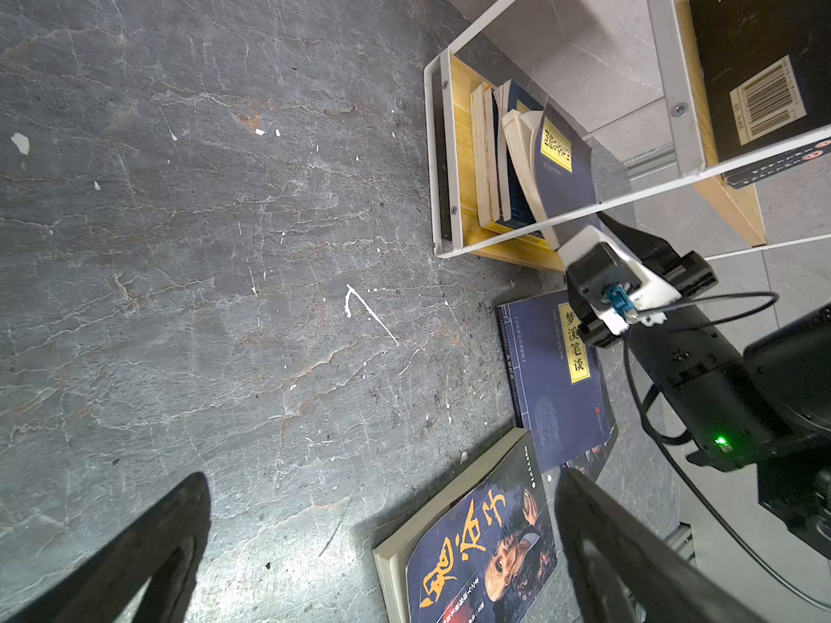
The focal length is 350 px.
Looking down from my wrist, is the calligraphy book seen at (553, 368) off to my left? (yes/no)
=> No.
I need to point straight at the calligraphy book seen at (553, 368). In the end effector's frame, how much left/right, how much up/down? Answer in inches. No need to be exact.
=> 8 right, 7 down
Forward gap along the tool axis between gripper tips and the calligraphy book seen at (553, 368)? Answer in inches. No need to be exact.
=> 11
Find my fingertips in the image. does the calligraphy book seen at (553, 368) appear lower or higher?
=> Higher.
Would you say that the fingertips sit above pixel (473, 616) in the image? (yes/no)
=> Yes.
